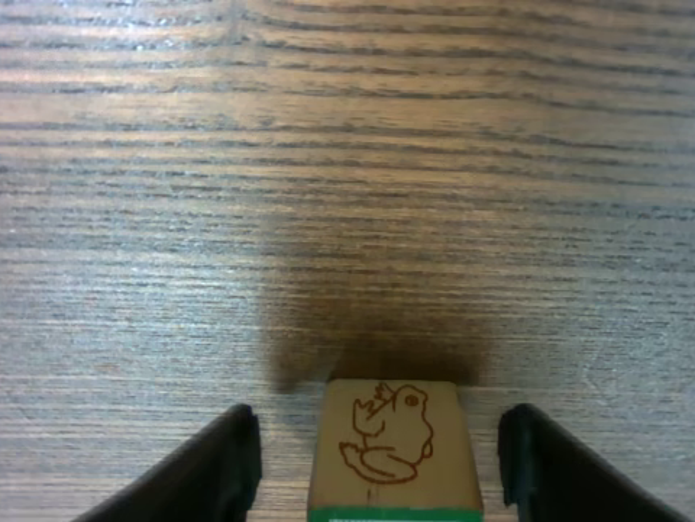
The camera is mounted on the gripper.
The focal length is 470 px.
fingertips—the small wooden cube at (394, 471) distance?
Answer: I estimate 1.4 cm.
